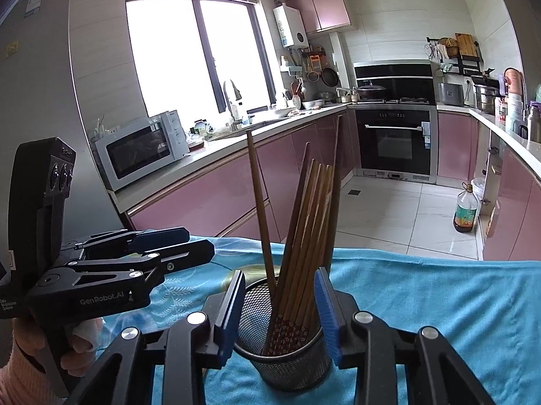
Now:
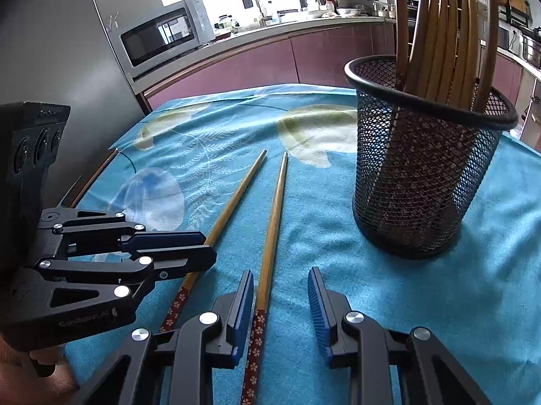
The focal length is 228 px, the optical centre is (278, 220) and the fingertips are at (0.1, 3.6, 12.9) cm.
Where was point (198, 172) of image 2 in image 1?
[170, 323]
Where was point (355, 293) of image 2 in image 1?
out of view
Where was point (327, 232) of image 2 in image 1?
[241, 375]
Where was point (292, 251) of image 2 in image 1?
[222, 385]
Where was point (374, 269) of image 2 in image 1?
[264, 397]
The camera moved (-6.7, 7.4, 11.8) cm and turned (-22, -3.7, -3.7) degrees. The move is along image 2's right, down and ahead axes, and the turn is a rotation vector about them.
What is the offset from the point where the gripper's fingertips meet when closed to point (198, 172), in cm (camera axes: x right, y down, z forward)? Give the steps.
In image 1: (170, 323)
Lens distortion: too large to triangulate
Depth by eye ≈ 22.2 cm
Right of the camera ≈ -8.3 cm
Down from the camera ≈ -5.0 cm
Offset = (right, down, depth) - fingertips = (-8.3, -5.0, 22.2) - (0.1, 3.6, 12.9) = (-8.4, -8.6, 9.3) cm
Is that point where the fingertips would close? no
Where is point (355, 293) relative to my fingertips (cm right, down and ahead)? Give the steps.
In image 1: out of view, so can't triangulate
Depth by eye ≈ 11.8 cm
Right of the camera ≈ 4.4 cm
Down from the camera ≈ 4.1 cm
Offset = (right, down, depth) - fingertips = (4.4, 4.1, 11.8) - (0.1, 3.6, 12.9) = (4.3, 0.5, -1.1) cm
Is that point where the fingertips would close? maybe
